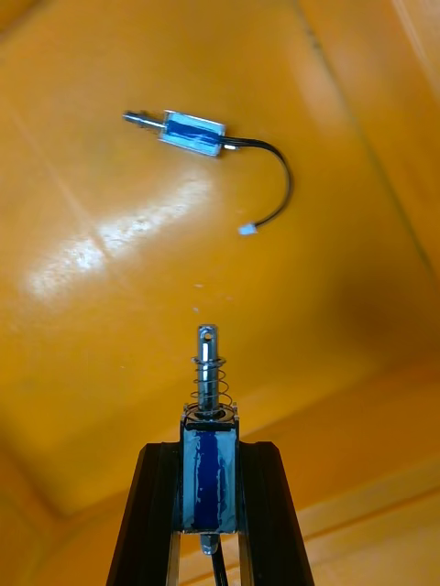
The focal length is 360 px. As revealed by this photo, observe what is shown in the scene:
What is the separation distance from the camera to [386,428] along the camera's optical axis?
7.03 inches

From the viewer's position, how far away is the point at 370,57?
17.4 cm

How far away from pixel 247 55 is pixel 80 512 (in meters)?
0.314

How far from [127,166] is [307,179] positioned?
0.325ft

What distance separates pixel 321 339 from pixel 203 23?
0.595ft

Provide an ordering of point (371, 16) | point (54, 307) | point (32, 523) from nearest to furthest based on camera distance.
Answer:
point (371, 16), point (54, 307), point (32, 523)

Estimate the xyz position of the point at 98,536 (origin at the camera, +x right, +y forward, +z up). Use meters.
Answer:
(-0.072, 0.229, -0.162)

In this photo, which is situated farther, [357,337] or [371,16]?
[357,337]

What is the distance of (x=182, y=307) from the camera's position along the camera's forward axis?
0.712 ft

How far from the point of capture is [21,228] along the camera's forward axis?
0.710 ft

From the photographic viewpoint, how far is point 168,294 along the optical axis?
0.709ft

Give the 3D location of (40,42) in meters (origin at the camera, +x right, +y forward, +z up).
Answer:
(-0.091, 0.191, 0.130)

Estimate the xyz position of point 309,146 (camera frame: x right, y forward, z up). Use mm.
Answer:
(52, 189, 73)

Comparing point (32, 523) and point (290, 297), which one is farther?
point (32, 523)

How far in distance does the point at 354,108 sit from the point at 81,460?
0.913 feet

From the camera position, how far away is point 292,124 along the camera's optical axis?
0.187m

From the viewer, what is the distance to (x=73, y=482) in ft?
0.843

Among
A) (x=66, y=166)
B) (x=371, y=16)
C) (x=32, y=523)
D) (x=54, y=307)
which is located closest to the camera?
(x=371, y=16)

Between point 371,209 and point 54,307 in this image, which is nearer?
point 371,209

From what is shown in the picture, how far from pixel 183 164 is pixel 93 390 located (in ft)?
0.509

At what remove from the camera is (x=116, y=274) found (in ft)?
0.710

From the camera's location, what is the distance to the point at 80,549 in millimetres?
227

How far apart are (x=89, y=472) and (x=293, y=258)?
20.5 centimetres
